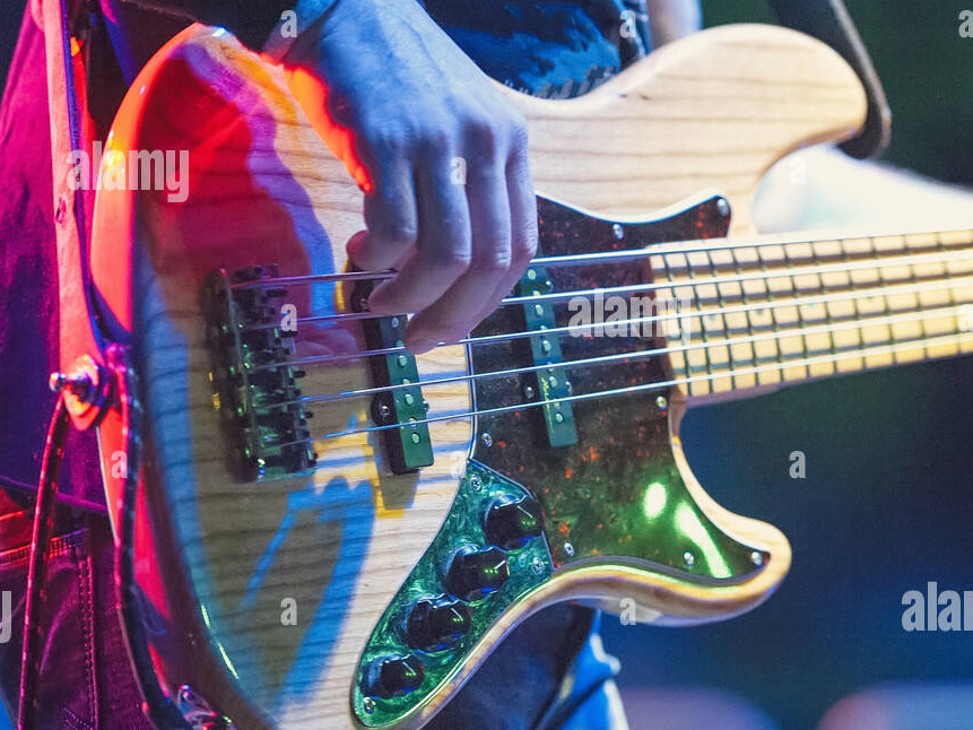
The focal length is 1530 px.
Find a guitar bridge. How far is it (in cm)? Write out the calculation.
Position in the image: (255, 375)
Endpoints: (234, 270), (276, 476)
Span in pixels = sqrt((276 - 234)**2 + (476 - 270)**2) = 210 px
Real span ~ 8.6 cm
Depth = focal length * real span / span in pixels = 1530 * 8.6 / 210 = 62.7 cm
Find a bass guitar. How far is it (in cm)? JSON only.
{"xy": [557, 387], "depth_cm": 72.7}
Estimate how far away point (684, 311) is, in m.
0.779
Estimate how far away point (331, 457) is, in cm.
64.9
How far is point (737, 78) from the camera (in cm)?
82.0
